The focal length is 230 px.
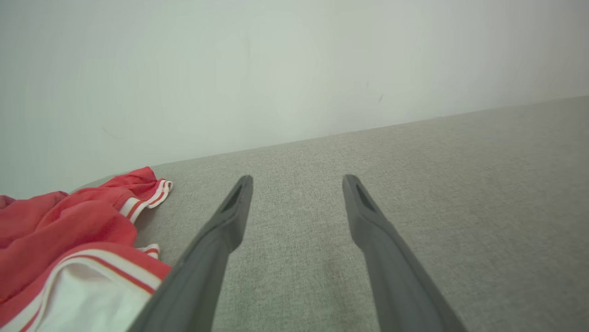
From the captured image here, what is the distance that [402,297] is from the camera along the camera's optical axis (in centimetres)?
6.1

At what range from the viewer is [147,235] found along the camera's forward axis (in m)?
0.20

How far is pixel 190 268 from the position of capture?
6.2 centimetres

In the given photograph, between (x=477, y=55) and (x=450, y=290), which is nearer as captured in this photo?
(x=450, y=290)

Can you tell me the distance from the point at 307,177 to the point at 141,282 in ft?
0.54

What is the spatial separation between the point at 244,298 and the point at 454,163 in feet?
0.78

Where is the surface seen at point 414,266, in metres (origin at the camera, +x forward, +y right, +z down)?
(0.066, 0.035, 0.027)

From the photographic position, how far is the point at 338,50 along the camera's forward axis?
44.1cm

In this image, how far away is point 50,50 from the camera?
37.5 centimetres

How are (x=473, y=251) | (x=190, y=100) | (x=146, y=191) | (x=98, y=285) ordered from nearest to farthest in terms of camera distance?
(x=98, y=285), (x=473, y=251), (x=146, y=191), (x=190, y=100)

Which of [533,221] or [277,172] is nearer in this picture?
[533,221]

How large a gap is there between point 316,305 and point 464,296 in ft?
0.28

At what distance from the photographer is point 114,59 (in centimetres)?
39.8

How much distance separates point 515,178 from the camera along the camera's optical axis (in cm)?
20.1

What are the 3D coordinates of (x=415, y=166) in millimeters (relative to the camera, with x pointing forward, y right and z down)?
(236, 127, -11)

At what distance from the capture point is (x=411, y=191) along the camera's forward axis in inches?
7.95

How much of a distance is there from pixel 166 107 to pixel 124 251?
1.302 feet
